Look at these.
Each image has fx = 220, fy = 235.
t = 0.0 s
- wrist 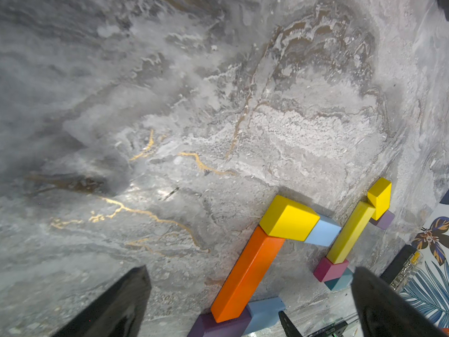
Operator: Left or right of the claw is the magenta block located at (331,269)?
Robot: Right.
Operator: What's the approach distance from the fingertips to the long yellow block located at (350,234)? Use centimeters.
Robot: ~15.4 centimetres.
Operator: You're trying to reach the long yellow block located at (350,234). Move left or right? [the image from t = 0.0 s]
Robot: Right.
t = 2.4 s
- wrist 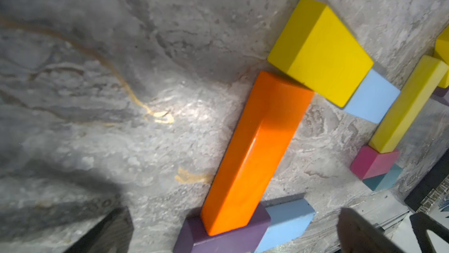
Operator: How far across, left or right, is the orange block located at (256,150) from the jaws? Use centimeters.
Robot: Right by 1.1 centimetres.
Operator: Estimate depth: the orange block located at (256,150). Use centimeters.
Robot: ~10.9 centimetres.
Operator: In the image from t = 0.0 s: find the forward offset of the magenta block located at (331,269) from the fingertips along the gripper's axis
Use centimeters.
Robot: ~14.0 centimetres.
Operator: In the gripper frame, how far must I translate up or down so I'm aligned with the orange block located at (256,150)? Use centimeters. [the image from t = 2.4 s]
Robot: Up by 1.8 centimetres.
